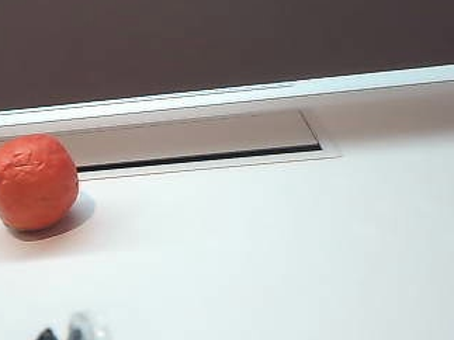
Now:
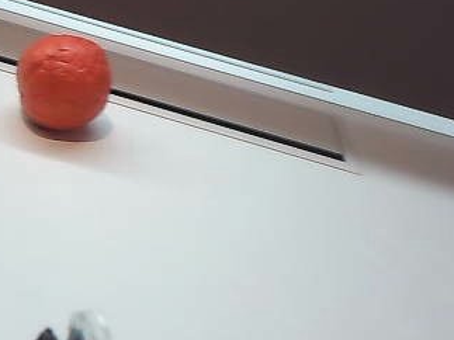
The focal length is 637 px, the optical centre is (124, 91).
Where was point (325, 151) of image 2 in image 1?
[302, 146]
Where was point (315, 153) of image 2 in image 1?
[293, 153]
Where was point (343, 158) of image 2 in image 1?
[320, 146]
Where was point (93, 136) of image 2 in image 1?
[80, 220]
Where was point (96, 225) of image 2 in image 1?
[100, 308]
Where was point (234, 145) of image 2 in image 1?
[212, 175]
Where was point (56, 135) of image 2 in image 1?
[44, 234]
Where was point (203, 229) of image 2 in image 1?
[202, 271]
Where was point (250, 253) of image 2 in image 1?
[253, 276]
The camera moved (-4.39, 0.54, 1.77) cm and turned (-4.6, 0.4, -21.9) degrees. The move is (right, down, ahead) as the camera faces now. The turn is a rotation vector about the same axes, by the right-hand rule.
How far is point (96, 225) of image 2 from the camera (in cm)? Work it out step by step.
Same point in image 1: (100, 308)
Lens distortion: small
Without the rotation = (100, 308) rotated by (4.6, -0.4, 21.9) degrees = (28, 229)
Parallax in x = 28 - 96 = -68 px
Pixels from centre = 28 - 124 = -96 px
Depth = (focal length * move right - pixels from centre * move ahead) / parallax = (637 * (-4.39) - (-96) * 1.77) / (-68) = (-2796.43 - (-169.92)) / (-68) = -2626.51 / (-68) = 38.6 cm
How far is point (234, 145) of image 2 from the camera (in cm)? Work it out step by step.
Same point in image 1: (212, 175)
Lens distortion: small
Without the rotation = (212, 175) rotated by (4.6, -0.4, 21.9) degrees = (179, 150)
Parallax in x = 179 - 234 = -55 px
Pixels from centre = 179 - 124 = 55 px
Depth = (focal length * move right - pixels from centre * move ahead) / parallax = (637 * (-4.39) - 55 * 1.77) / (-55) = (-2796.43 - 97.35) / (-55) = -2893.78 / (-55) = 52.6 cm
